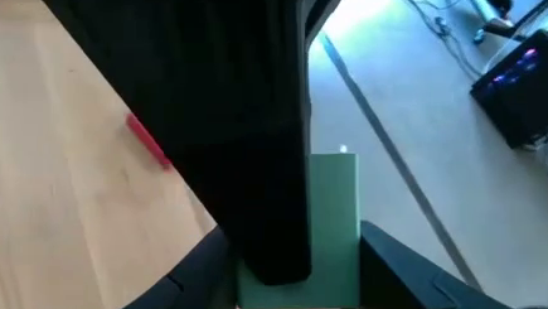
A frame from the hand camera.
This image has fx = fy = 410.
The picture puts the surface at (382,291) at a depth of 0.08 m.
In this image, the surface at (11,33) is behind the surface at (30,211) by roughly 0.08 m.
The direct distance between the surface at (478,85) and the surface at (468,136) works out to 0.50 m.
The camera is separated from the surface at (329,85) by 2.07 m.
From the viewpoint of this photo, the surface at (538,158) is 2.60 m away.
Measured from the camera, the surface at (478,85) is 2.68 m away.
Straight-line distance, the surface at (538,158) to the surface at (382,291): 2.99 m.
